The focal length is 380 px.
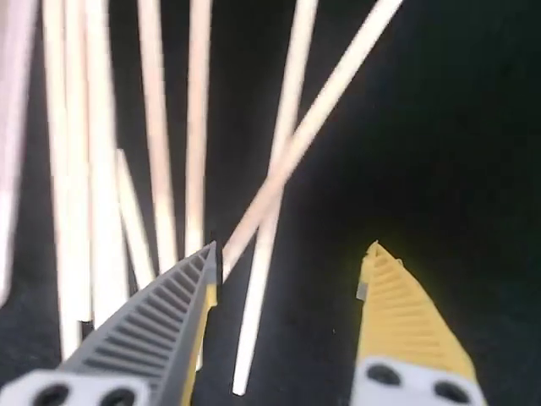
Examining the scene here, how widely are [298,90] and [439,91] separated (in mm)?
46

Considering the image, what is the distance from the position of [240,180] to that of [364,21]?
6.7 cm

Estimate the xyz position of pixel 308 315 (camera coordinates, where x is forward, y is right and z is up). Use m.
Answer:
(0.150, 0.018, -0.046)

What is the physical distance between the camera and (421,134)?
131 millimetres

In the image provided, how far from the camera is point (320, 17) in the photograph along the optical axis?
124 millimetres

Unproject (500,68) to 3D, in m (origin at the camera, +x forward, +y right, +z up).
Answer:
(0.124, 0.077, 0.041)

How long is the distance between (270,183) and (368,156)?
0.036m

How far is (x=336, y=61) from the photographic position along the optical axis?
127 mm

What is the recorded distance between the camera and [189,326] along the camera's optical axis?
3.69 inches

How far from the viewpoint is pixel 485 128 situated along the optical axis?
0.421 ft

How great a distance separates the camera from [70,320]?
15.9cm

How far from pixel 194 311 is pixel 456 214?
0.317 feet

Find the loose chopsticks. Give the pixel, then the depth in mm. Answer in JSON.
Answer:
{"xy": [199, 127], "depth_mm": 135}

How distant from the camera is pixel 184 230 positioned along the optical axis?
0.146 meters

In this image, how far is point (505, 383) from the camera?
152 mm
